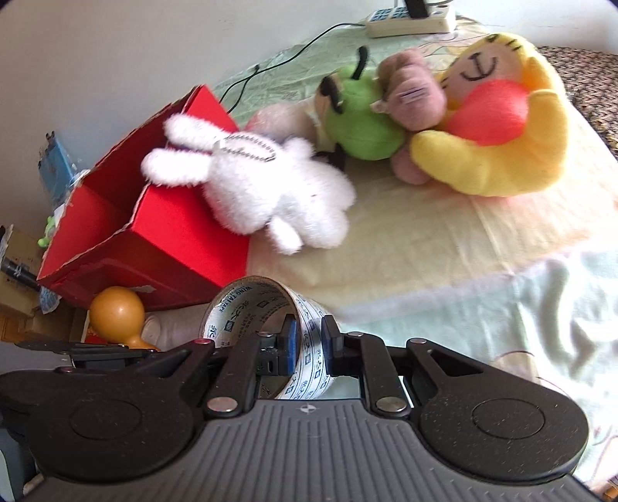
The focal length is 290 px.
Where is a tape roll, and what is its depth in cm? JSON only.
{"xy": [254, 304], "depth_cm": 17.7}
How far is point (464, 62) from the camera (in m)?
0.177
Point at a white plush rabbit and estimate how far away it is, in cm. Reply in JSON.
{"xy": [256, 182], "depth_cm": 19.3}
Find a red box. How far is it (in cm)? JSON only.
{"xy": [157, 241], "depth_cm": 18.3}
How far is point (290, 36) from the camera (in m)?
0.536
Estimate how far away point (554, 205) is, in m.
0.175
